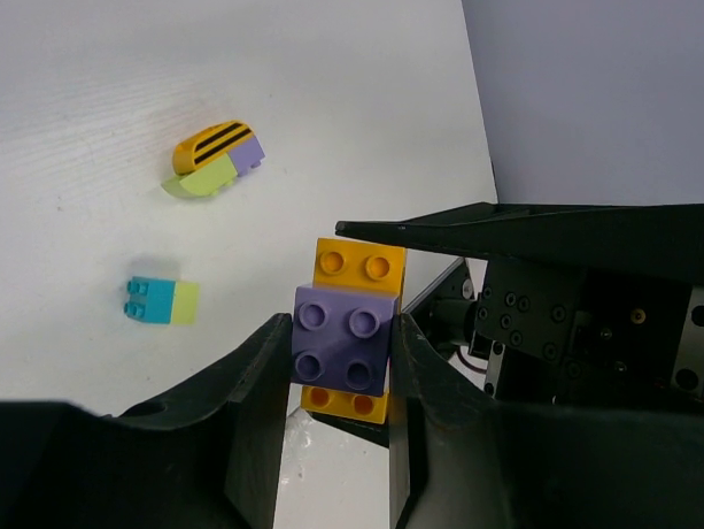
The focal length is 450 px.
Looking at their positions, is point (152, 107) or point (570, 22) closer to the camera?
point (152, 107)

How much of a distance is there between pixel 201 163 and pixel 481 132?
50.5cm

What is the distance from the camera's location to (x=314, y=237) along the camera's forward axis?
18.08 inches

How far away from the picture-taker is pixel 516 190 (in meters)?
0.77

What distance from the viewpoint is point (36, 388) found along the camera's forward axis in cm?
28.7

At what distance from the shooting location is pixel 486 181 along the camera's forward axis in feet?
2.38

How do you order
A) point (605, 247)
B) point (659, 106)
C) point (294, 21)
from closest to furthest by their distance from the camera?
point (605, 247), point (294, 21), point (659, 106)

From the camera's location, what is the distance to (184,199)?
0.36 m

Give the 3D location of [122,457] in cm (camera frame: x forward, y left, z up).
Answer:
(4.7, 2.4, -2.0)

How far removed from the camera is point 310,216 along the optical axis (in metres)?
0.45

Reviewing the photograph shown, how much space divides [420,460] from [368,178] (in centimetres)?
46.7

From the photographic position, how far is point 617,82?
23.78 inches

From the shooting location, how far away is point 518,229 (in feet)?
0.49

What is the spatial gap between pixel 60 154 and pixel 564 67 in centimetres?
63.4

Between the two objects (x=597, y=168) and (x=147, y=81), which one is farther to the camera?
(x=597, y=168)

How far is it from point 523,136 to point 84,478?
77.2 centimetres

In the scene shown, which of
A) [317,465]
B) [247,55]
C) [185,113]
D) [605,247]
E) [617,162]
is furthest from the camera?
[617,162]

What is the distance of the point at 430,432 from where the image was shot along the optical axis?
0.197ft

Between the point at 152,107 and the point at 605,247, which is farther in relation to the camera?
the point at 152,107

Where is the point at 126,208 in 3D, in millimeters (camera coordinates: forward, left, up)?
(324, 163, 40)

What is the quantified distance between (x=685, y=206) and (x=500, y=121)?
656 millimetres

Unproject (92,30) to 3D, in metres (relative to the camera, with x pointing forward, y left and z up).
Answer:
(0.302, 0.175, 0.157)

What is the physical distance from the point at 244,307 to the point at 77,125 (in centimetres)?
18.8
